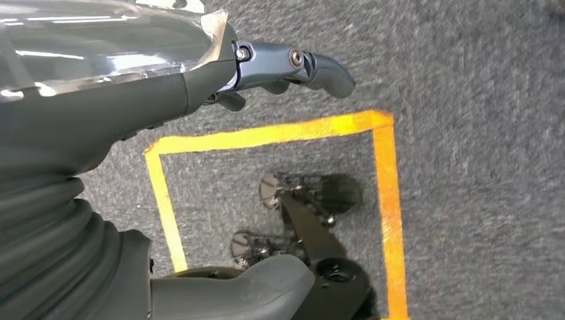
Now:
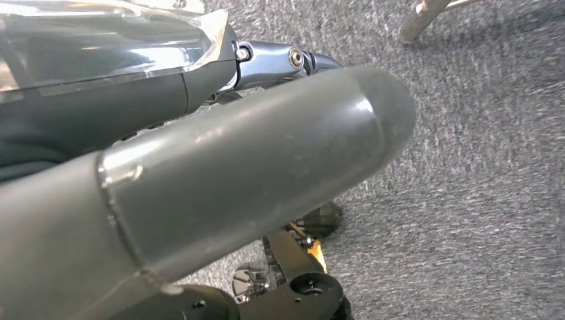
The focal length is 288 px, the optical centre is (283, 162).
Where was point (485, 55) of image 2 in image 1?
out of view
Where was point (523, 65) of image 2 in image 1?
out of view
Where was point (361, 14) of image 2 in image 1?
out of view
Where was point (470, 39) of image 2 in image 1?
out of view
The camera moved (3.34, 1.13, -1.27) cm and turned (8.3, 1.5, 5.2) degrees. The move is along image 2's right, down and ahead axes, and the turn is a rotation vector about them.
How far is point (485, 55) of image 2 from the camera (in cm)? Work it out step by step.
Same point in image 1: out of view, so can't triangulate
Estimated depth ≈ 21.0 cm
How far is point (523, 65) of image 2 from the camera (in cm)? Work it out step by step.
Same point in image 1: out of view, so can't triangulate
Estimated depth ≈ 20.8 cm
